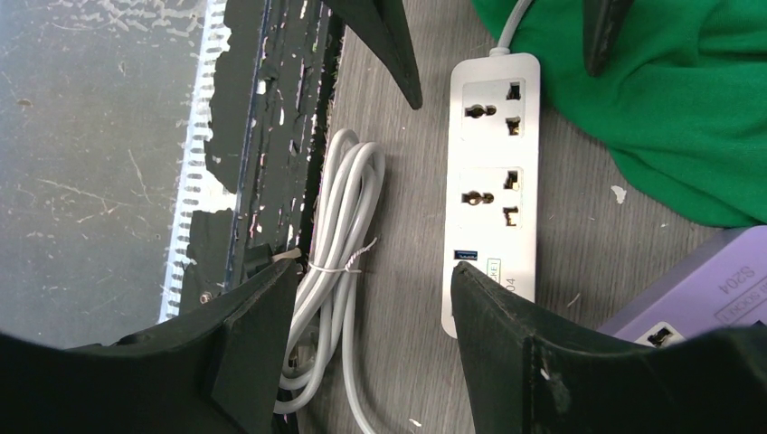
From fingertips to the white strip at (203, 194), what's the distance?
229 mm.
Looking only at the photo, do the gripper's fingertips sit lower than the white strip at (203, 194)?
Yes.
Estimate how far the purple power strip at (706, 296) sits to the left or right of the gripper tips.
Right: 152 mm.
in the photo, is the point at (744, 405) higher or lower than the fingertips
Lower.
